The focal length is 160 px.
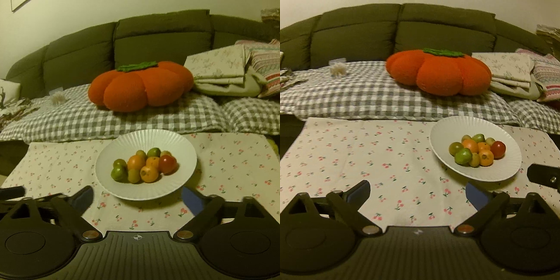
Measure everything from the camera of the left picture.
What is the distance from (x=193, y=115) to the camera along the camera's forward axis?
1.427 ft

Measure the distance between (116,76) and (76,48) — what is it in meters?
0.68

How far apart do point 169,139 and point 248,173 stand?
199 millimetres

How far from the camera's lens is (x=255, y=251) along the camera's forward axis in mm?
36

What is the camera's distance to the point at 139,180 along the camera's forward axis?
30.1 centimetres

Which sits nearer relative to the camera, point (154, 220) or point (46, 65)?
point (154, 220)

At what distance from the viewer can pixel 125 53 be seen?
2.783 ft

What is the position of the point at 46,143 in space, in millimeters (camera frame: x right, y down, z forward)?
(-333, 9, 505)

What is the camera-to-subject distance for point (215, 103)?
0.50 meters

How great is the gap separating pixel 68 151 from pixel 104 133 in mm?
126

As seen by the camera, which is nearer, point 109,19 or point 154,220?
point 154,220

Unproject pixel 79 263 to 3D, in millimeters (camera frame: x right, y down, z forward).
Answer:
(-20, 40, 38)

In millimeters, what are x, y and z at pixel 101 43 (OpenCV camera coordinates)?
(-234, -605, 848)

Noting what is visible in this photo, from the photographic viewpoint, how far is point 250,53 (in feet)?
1.48

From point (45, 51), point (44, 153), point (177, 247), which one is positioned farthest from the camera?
point (45, 51)

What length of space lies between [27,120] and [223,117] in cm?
79.3

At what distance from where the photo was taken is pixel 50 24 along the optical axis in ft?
3.03

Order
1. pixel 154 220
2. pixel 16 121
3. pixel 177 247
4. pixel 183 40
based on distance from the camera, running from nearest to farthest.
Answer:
1. pixel 177 247
2. pixel 154 220
3. pixel 16 121
4. pixel 183 40

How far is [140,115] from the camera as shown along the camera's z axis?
467mm

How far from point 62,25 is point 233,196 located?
146.4cm

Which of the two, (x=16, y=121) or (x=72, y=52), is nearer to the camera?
(x=16, y=121)

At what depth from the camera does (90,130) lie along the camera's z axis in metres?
0.48

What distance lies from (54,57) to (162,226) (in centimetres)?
120.6
